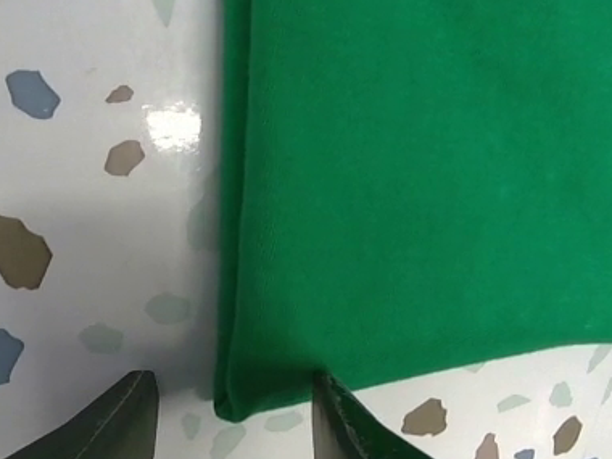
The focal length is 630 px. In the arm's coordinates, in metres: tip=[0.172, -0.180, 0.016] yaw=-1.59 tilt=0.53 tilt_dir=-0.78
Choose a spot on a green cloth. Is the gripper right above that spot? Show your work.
Green cloth: pixel (498, 95)
Going straight down, the gripper lands at: (224, 370)
Offset right in the picture ≈ 0.073 m
Offset up in the picture ≈ 0.060 m
Picture right, in the arm's axes = (cos(yaw), sin(yaw)) = (cos(-1.59), sin(-1.59)) = (-0.019, -1.000)
Picture up, in the arm's axes = (-sin(yaw), cos(yaw)) = (1.000, -0.019)
Move = offset right × picture right + offset up × picture up = 0.073 × (-0.019, -1.000) + 0.060 × (1.000, -0.019) = (0.059, -0.074) m
Target = tip + move = (0.172, -0.180) + (0.059, -0.074) = (0.231, -0.254) m
Distance to move = √(0.059² + (-0.074)²) = 0.095 m
Lined up (within 0.02 m)? 0.095 ≥ 0.02, so no
